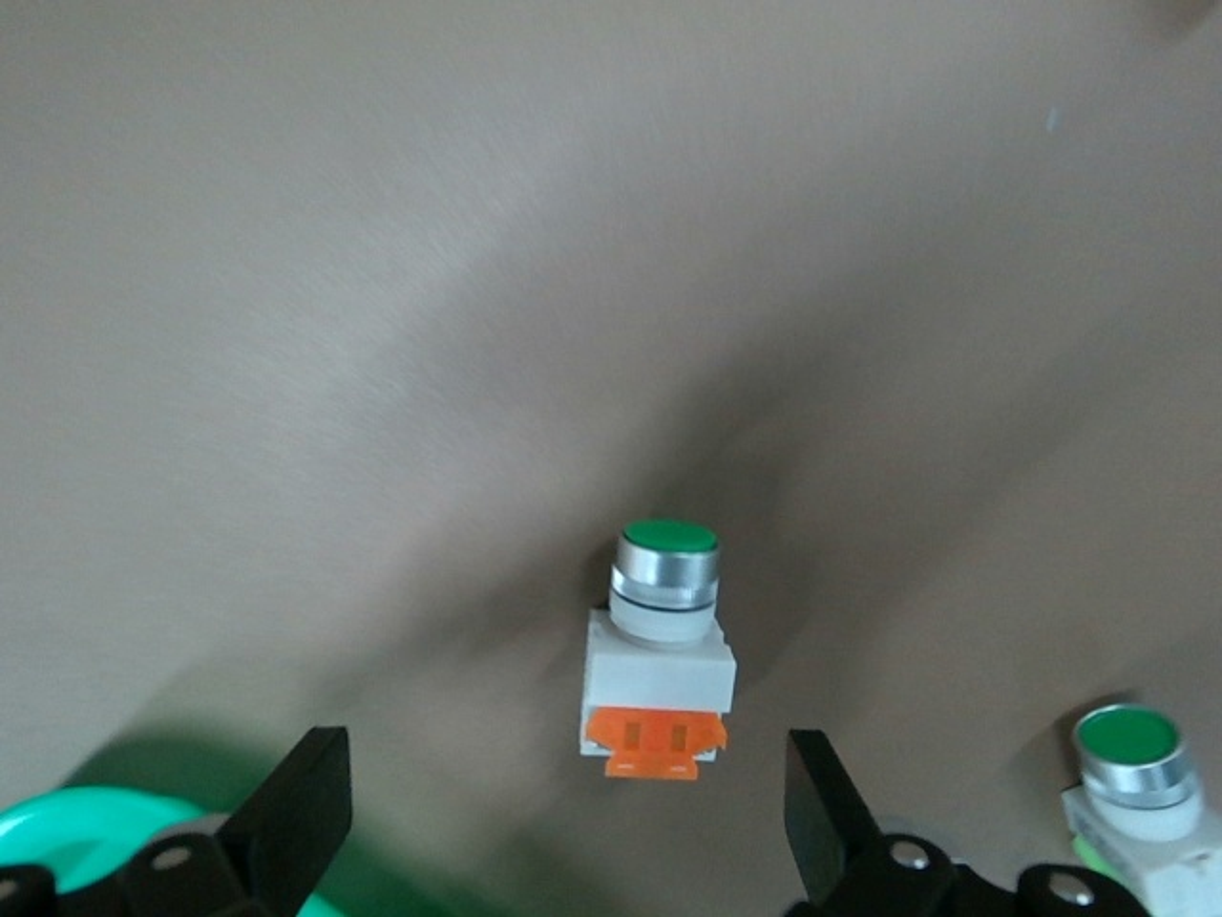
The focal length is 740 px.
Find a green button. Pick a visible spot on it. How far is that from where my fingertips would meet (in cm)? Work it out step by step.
Where the fingertips would meet: pixel (570, 746), depth: about 16.4 cm
Green button: pixel (673, 535), depth: about 19.2 cm
Ahead = object depth - fingertip depth = 19.2 - 16.4 = 2.8 cm
Right of the fingertips: about 2.5 cm
Down from the fingertips: about -4.4 cm
Straight-line distance = sqrt(ahead^2 + right^2 + down^2) = sqrt(2.8^2 + 2.5^2 + (-4.4)^2) = 5.8 cm
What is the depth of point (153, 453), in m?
0.191
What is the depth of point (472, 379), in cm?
19.2
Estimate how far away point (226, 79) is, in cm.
17.1
